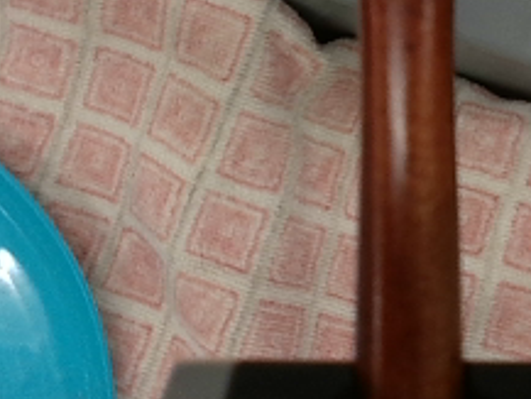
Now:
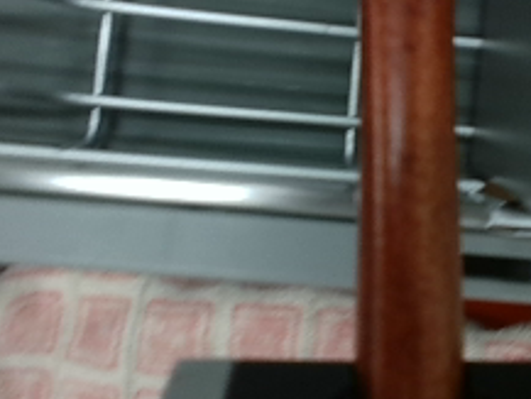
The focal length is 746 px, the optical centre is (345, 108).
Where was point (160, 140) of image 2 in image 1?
out of view
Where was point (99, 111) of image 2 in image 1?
out of view
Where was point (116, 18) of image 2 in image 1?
out of view
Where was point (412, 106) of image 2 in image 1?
moved
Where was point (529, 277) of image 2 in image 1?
out of view
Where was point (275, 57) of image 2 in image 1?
out of view
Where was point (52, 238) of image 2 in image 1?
out of view
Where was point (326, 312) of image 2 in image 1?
out of view
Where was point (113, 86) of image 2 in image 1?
out of view
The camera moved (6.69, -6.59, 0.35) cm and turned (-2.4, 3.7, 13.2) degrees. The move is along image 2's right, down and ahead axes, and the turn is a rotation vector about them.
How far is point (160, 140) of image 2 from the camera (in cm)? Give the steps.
In image 1: out of view, so can't triangulate
Depth ≈ 26.0 cm
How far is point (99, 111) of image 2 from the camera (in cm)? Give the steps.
In image 1: out of view, so can't triangulate
Depth ≈ 25.0 cm
